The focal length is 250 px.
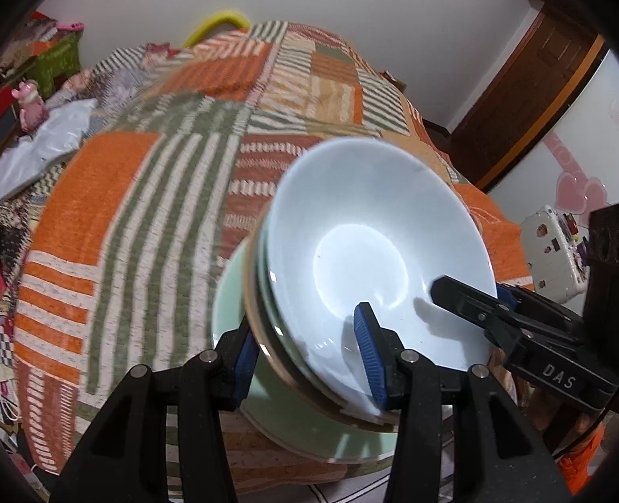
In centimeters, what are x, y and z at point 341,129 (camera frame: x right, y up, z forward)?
(4.6, 17.5, 32.0)

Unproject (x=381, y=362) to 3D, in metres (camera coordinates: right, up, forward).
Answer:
(0.025, -0.038, 0.075)

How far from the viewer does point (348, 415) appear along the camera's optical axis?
0.238 feet

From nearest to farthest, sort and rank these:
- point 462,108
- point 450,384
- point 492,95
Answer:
point 450,384 → point 492,95 → point 462,108

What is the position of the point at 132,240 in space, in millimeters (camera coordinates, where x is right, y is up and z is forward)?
(-144, 9, 161)

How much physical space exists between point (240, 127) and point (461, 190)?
33.9cm

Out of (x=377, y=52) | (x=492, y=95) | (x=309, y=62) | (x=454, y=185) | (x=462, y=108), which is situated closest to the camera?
(x=454, y=185)

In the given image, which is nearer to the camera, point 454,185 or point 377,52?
point 454,185

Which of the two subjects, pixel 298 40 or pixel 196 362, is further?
pixel 298 40

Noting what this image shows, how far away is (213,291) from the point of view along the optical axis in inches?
6.30

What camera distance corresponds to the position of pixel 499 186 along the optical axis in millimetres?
1079

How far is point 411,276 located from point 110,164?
12.24 inches

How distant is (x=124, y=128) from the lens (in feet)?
0.736

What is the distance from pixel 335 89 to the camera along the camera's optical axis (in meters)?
0.413

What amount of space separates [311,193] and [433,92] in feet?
7.396

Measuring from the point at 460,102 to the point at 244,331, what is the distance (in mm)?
2594

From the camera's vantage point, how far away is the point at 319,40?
19.68 inches

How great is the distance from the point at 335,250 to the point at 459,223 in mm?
86

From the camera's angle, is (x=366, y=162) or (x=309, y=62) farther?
(x=309, y=62)

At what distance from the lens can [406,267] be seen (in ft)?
0.497

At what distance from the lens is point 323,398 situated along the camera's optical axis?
0.076 meters

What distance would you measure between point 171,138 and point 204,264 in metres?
0.179

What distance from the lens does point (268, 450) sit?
10.8 cm
